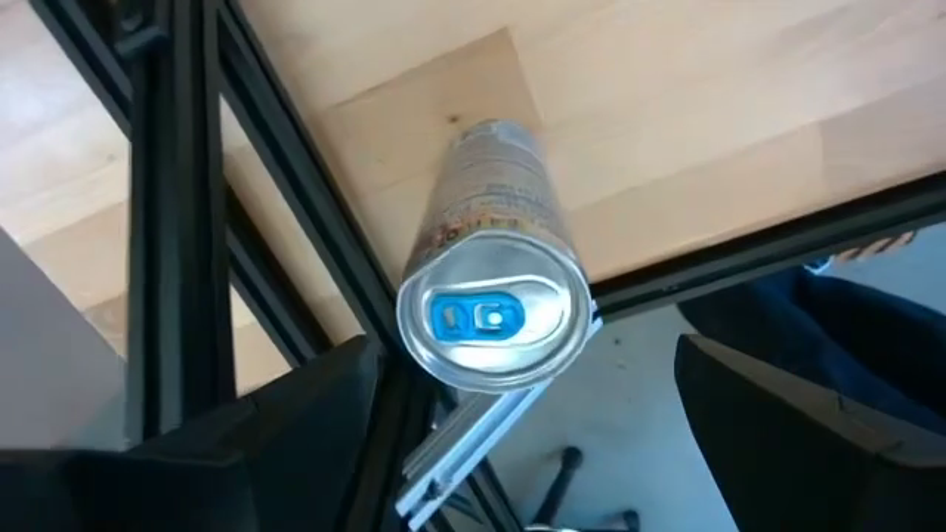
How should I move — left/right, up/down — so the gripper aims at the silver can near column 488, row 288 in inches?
left by 0.3 inches, up by 0.4 inches

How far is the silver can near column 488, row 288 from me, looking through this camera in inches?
4.7 inches

